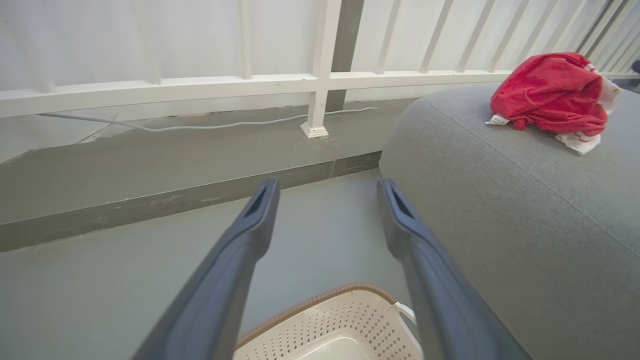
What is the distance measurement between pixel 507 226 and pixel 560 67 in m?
0.253

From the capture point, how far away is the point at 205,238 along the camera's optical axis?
1.802 feet

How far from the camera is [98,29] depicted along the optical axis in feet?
1.948

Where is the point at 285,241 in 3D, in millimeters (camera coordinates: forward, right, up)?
(574, -83, -165)

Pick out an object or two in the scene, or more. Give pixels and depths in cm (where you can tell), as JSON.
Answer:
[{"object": "white railing", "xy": [320, 75], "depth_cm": 66.3}, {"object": "loose white cable", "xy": [207, 127]}, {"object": "raised ledge", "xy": [150, 200], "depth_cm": 53.2}, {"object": "grey seat", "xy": [525, 215], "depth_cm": 34.7}]

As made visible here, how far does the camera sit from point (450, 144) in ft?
1.457

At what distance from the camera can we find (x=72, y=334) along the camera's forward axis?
38.1cm

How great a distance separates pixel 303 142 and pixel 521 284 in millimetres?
592

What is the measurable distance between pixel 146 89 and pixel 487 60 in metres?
1.254

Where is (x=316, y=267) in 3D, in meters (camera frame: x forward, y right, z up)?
(0.537, -0.009, -0.213)

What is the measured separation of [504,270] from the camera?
37.7 cm

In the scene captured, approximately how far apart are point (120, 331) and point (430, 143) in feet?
2.152

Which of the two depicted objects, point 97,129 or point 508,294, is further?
point 97,129

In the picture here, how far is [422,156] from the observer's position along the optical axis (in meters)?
0.493

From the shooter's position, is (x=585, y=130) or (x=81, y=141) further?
(x=81, y=141)

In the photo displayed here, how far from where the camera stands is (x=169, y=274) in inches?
18.92

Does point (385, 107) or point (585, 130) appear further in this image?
point (385, 107)

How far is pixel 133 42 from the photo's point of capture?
64.0cm
